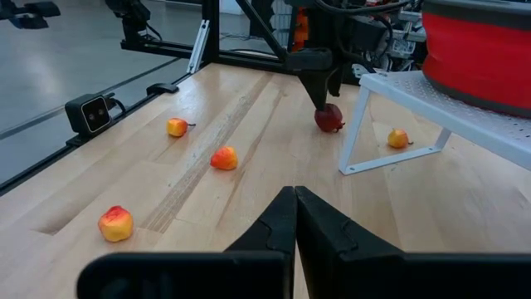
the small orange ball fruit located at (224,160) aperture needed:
3.3 centimeters.
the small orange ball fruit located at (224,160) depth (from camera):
34.7 centimeters.
